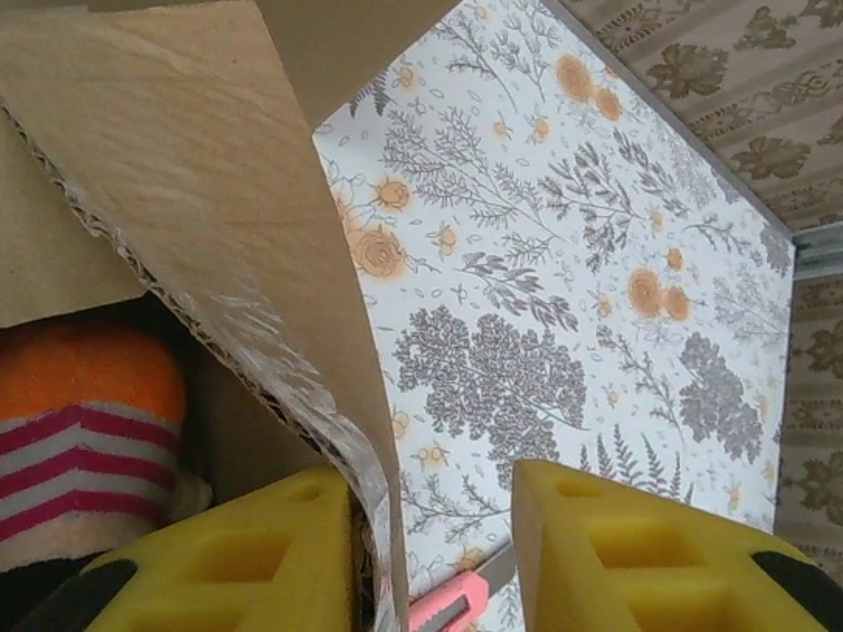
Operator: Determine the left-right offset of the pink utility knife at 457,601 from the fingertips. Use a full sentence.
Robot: The lateral move that lines the hand up with the pink utility knife at 457,601 is 0.012 m to the right.
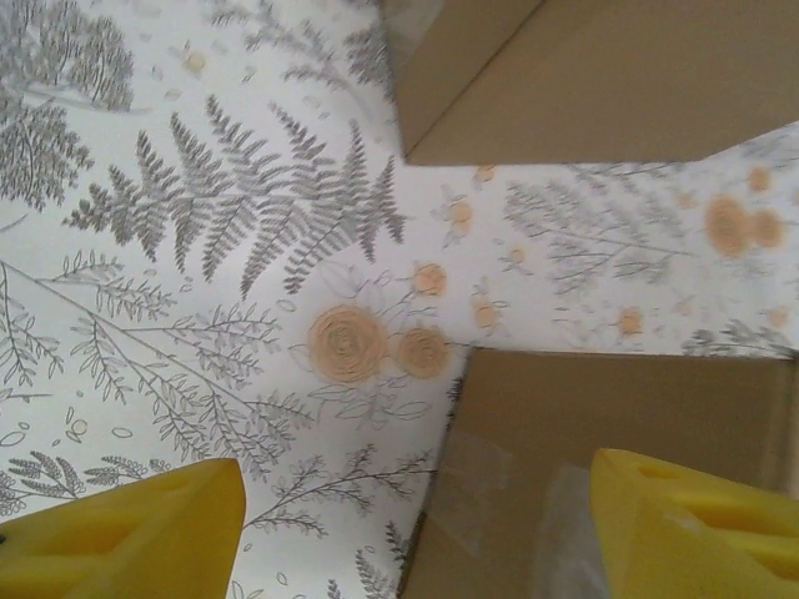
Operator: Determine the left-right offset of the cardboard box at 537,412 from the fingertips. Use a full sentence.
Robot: The lateral move that lines the hand up with the cardboard box at 537,412 is 0.051 m to the right.
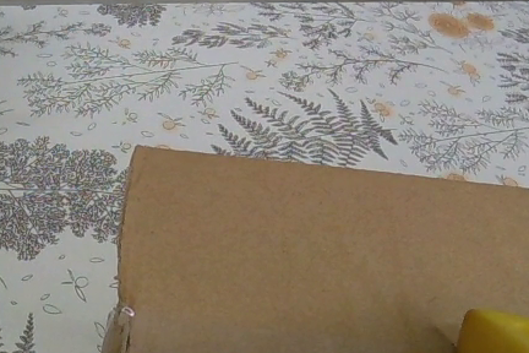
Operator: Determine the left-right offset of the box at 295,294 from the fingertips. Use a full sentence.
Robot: The lateral move that lines the hand up with the box at 295,294 is 0.017 m to the right.
